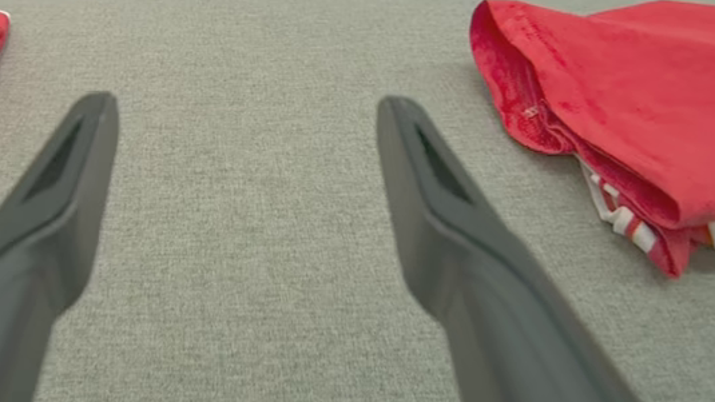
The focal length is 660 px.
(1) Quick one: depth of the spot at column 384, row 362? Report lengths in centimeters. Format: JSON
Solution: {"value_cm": 25.7}
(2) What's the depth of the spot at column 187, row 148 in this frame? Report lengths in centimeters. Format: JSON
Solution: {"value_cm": 32.2}
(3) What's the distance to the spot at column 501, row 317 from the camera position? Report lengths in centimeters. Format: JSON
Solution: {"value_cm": 7.9}
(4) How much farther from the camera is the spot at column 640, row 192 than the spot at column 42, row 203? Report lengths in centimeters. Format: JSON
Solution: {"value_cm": 22.3}
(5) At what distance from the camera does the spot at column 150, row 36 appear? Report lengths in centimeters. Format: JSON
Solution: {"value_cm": 41.3}
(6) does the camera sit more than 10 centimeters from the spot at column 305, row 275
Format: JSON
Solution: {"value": true}
